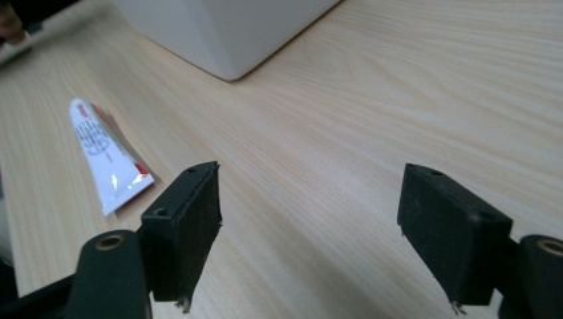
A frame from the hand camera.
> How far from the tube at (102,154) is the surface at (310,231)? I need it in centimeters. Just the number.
15.0
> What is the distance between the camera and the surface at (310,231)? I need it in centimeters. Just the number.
14.0
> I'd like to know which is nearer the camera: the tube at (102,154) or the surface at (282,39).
tube at (102,154)
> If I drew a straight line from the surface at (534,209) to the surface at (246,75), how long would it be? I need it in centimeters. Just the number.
19.5
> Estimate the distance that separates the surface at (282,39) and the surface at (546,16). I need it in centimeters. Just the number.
17.3
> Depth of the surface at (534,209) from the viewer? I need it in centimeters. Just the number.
12.0
